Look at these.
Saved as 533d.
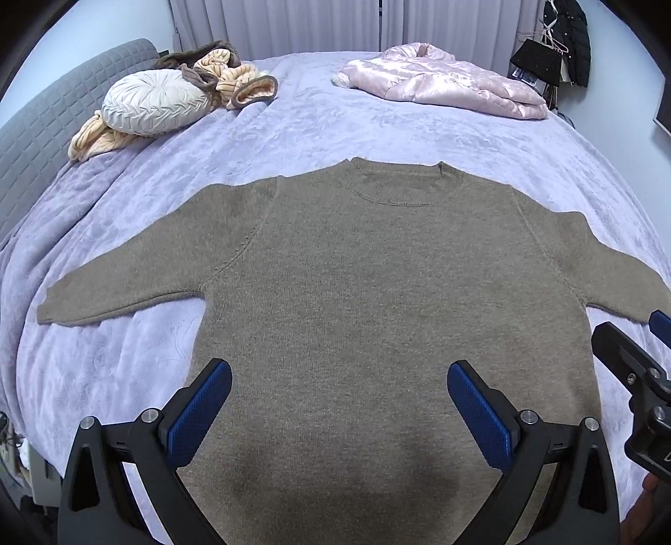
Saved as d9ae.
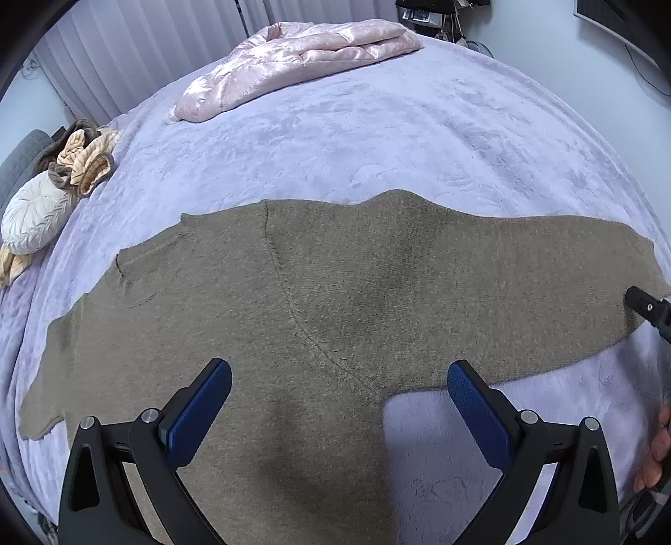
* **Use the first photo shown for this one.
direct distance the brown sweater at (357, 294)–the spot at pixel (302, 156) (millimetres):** 255
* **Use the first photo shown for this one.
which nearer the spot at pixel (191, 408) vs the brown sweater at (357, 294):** spot at pixel (191, 408)
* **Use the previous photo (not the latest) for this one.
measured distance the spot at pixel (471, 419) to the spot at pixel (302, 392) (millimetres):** 135
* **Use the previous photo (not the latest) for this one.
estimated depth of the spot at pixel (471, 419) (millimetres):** 81
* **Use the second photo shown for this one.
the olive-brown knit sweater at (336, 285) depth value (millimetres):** 179
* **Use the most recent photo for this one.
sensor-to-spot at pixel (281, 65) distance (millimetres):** 348
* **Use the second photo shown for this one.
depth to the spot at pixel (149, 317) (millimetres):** 210
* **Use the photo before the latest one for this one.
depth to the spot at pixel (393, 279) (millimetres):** 237
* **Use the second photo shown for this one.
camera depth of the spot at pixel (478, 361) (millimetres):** 146
